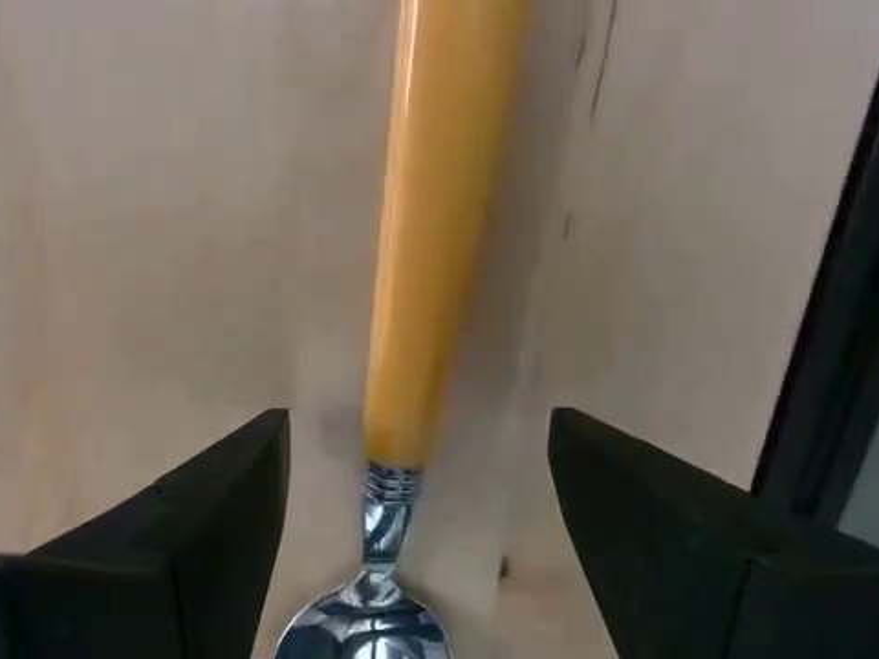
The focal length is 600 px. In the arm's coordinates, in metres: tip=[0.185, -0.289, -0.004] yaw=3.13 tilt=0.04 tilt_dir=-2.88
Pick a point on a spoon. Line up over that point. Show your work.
Spoon: pixel (423, 313)
Where the gripper would land: (424, 417)
Error right in the image ≈ 0.000 m
Error up in the image ≈ 0.022 m
Image right, in the arm's axes = (cos(yaw), sin(yaw)) = (cos(3.13), sin(3.13)) = (-1.000, 0.012)
Image up, in the arm's axes = (-sin(yaw), cos(yaw)) = (-0.012, -1.000)
Move = error right × image right + error up × image up = 0.000 × (-1.000, 0.012) + 0.022 × (-0.012, -1.000) = (0.000, -0.022) m
Target = tip + move = (0.185, -0.289) + (0.000, -0.022) = (0.185, -0.311) m
Length of the move = √(0.000² + (-0.022)²) = 0.022 m
Lined up to begin with (within 0.02 m)? 0.022 ≥ 0.02, so no
